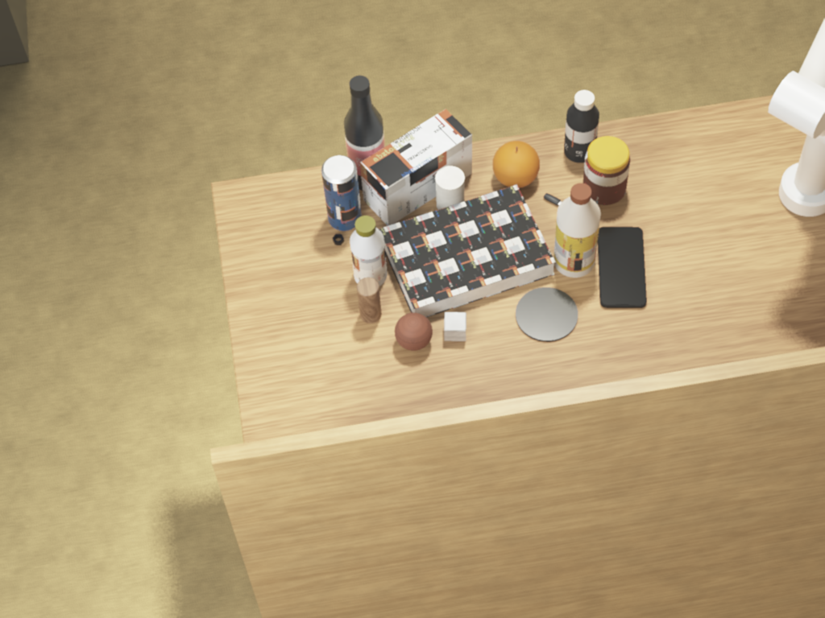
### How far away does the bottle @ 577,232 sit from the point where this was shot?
About 2.29 meters.

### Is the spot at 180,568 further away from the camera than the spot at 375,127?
Yes.

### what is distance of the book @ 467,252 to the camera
About 2.38 meters.

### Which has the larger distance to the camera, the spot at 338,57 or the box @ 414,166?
The spot at 338,57.

